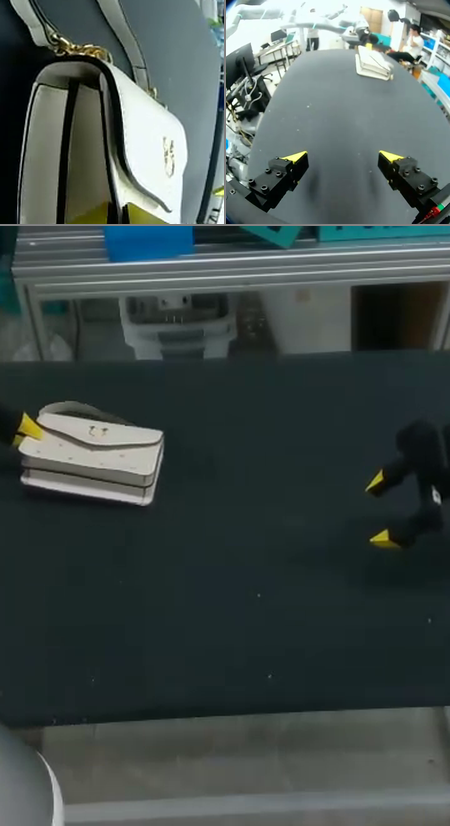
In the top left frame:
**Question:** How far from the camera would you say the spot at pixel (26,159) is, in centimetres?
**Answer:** Approximately 13.2 cm.

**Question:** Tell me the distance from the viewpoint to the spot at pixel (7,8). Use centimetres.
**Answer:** Approximately 12.5 cm.

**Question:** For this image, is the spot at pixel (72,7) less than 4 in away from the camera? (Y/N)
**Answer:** N.

